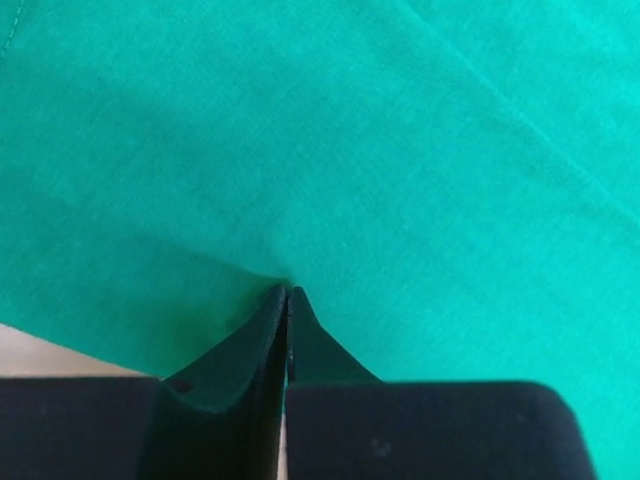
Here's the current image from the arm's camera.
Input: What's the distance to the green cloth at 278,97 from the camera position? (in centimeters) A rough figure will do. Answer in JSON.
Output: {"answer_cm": 15}
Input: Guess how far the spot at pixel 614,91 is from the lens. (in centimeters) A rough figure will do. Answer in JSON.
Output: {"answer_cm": 18}
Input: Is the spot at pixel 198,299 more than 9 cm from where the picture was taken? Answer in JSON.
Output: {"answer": true}
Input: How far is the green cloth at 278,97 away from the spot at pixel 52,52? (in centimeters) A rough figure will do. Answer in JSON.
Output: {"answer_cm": 6}
